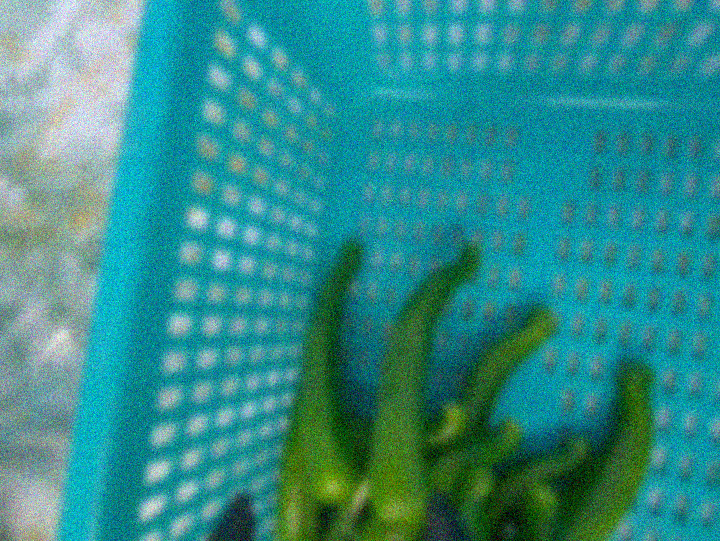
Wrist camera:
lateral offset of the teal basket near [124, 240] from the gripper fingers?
left: 57 mm
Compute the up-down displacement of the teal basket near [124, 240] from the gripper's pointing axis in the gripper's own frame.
up: 47 mm
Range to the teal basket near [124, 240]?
about 114 mm
